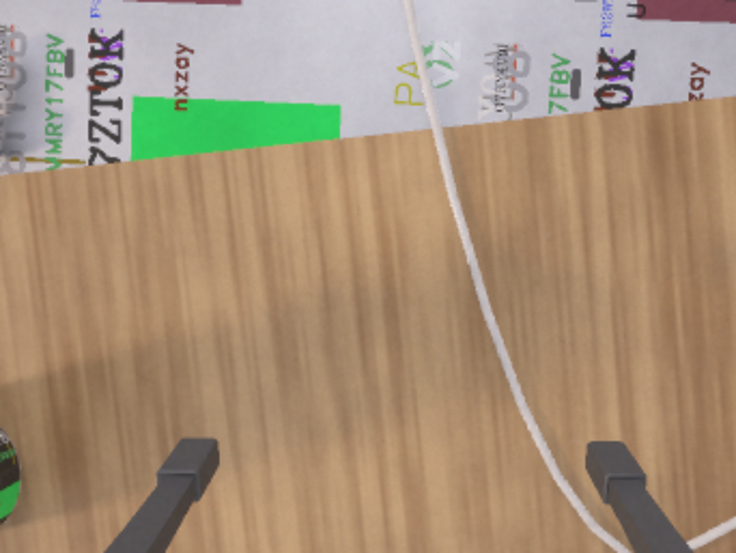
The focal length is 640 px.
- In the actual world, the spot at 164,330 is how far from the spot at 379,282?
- 82 mm
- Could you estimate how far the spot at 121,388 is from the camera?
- 247 mm
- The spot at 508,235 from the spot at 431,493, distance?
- 99 mm
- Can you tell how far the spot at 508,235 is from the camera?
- 227 mm
